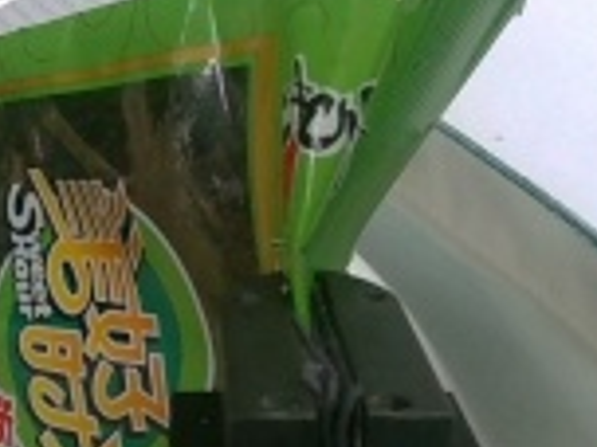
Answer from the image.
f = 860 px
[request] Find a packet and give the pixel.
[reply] (49, 339)
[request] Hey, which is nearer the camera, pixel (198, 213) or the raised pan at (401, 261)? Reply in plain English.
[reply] I can't see the raised pan here.
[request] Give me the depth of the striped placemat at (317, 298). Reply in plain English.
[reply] I can't see the striped placemat here.
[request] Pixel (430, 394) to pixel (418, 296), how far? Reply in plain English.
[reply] Between pixel (430, 394) and pixel (418, 296), the distance is 0.154 meters.
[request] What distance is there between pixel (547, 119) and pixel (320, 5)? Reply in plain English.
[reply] The segment joining pixel (547, 119) and pixel (320, 5) has a length of 0.288 meters.
